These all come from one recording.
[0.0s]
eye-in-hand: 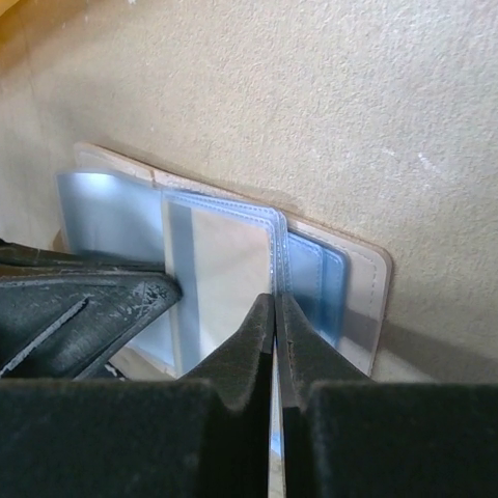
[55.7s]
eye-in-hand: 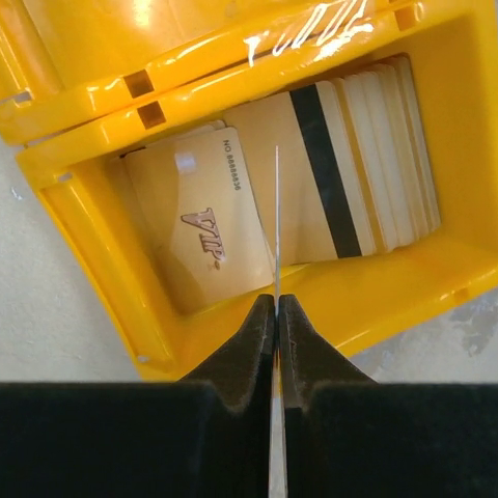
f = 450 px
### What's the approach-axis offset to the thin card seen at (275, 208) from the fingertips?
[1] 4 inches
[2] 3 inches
2

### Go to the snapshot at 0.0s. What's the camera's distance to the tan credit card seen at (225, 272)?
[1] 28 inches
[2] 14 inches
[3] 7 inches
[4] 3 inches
3

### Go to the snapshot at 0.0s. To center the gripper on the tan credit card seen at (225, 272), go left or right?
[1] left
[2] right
1

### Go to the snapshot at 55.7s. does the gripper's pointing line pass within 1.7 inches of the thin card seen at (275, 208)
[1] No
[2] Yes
2

